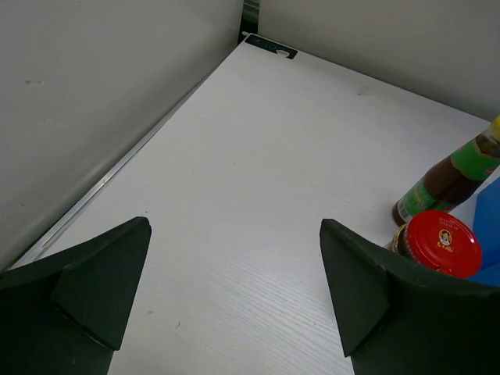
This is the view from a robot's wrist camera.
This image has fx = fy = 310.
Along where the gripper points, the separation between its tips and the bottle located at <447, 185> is 14 centimetres.
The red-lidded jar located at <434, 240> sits 21 centimetres from the gripper's fingertips.
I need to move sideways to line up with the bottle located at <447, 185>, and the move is 24 centimetres to the right.
